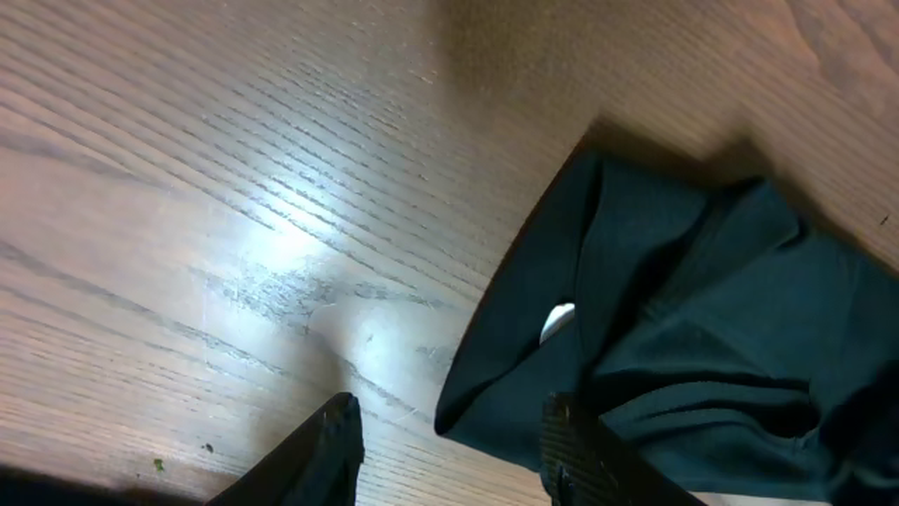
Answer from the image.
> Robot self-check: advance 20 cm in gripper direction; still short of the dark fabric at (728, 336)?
no
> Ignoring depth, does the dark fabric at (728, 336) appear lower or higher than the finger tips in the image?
higher
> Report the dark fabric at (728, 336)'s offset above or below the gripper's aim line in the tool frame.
7.0 cm down
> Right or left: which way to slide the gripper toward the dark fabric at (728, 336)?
right
